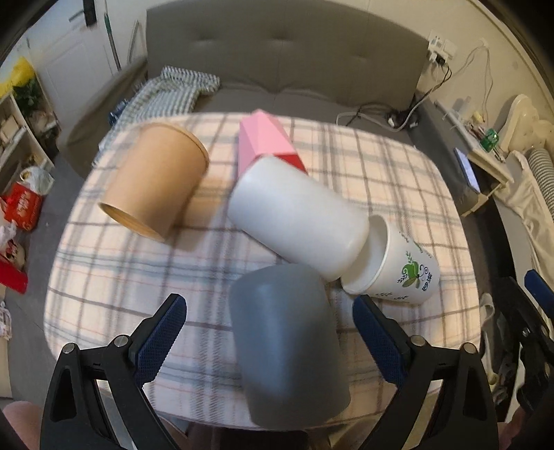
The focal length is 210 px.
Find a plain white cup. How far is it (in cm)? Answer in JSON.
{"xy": [281, 207], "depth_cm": 14.9}
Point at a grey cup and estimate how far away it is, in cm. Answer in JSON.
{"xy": [295, 383], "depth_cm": 9.6}
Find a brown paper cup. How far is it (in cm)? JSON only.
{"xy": [152, 186], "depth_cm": 14.7}
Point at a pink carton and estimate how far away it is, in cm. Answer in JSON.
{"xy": [262, 135], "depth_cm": 19.0}
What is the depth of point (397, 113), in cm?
66.7
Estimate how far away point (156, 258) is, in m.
0.187
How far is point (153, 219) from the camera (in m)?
0.151
